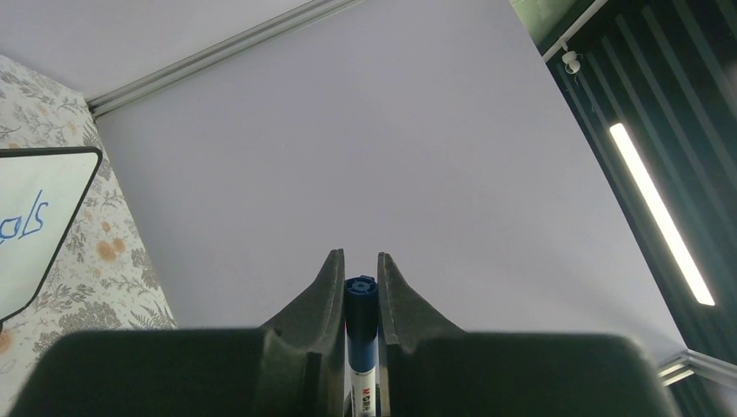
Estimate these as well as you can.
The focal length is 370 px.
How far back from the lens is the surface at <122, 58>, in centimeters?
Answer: It's 74.1 centimeters away.
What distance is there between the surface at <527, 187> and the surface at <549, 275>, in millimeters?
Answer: Roughly 198 millimeters in a straight line.
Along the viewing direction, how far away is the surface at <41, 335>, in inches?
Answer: Roughly 18.0 inches from the viewpoint.
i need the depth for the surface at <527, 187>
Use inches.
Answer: 32.2 inches or so.
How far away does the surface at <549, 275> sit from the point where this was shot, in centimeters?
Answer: Maybe 80.5 centimeters.
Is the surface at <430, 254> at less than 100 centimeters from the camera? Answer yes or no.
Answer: Yes.
